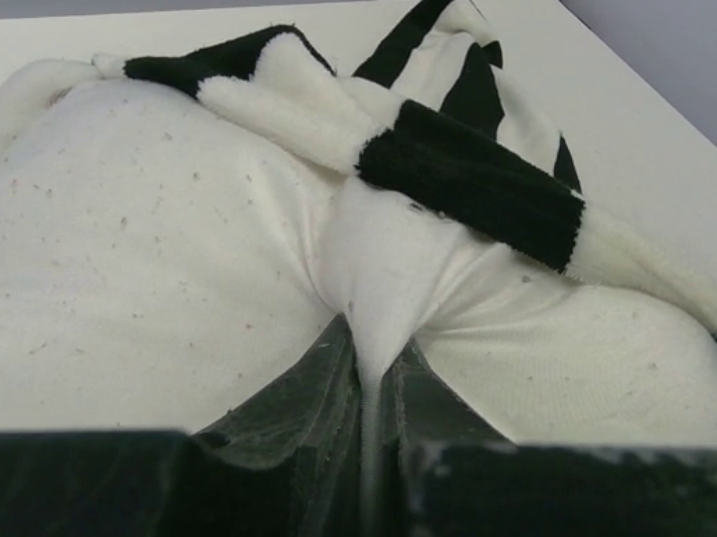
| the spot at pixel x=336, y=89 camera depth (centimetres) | 18 |
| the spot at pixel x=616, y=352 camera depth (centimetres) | 15 |
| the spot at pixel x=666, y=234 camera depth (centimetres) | 50 |
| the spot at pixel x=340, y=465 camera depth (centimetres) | 8 |
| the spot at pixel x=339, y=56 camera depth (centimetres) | 52 |
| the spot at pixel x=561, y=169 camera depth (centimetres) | 43 |
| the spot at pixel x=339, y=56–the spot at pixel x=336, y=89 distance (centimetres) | 37 |
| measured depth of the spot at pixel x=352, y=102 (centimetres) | 17 |
